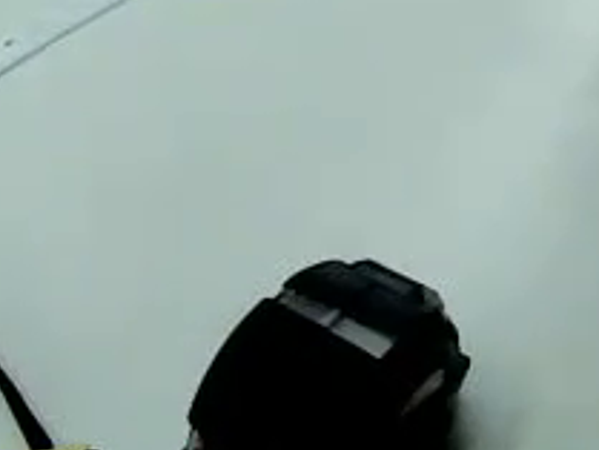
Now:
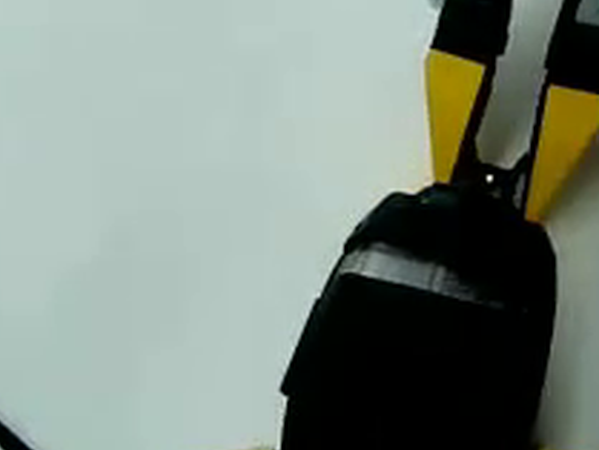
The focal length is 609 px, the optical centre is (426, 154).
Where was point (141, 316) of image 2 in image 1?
[154, 336]
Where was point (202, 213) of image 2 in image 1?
[226, 268]
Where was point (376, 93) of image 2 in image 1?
[399, 197]
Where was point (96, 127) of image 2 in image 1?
[161, 183]
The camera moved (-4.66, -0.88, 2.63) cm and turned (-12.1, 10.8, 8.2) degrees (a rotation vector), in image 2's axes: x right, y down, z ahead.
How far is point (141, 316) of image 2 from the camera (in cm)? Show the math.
Same point in image 1: (154, 336)
Lens distortion: too large to triangulate
Depth by eye ≈ 18.4 cm
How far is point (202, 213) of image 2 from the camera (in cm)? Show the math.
Same point in image 1: (226, 268)
Lens distortion: too large to triangulate
Depth by eye ≈ 21.1 cm
